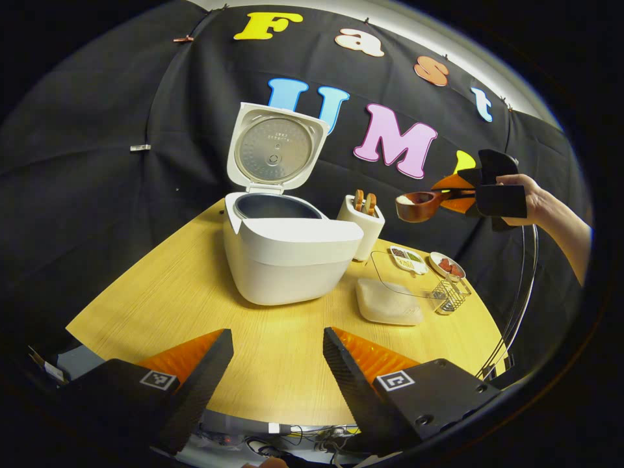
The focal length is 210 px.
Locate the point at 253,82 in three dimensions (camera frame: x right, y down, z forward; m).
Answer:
(-0.195, -0.692, 0.596)

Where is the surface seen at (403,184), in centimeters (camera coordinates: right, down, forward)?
(41.1, -24.2, 83.6)

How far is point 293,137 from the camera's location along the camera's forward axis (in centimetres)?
46.6

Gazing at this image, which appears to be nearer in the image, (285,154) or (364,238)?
(285,154)

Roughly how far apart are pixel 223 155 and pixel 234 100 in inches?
10.81

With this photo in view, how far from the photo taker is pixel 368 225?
58.5 cm

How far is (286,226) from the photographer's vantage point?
315mm

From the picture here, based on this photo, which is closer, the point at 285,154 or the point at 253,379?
the point at 253,379

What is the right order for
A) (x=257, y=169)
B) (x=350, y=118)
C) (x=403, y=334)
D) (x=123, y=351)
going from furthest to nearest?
(x=350, y=118)
(x=257, y=169)
(x=403, y=334)
(x=123, y=351)

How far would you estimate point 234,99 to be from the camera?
0.62 meters

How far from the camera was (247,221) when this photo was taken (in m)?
0.29

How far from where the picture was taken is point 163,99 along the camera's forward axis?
0.51 metres

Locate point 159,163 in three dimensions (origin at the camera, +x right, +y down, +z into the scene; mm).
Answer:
(-622, -350, 653)

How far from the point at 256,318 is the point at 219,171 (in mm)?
678

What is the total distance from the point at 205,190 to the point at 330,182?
20.81 inches

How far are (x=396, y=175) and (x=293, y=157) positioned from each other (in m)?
0.52

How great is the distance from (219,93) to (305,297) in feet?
2.86

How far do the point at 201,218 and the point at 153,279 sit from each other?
1.091 feet

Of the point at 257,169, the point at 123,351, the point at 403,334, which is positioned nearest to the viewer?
the point at 123,351

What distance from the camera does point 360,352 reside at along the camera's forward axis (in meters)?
0.11

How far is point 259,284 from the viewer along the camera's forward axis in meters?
0.33

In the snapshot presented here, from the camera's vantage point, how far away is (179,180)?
0.73m

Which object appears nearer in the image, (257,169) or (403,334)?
(403,334)
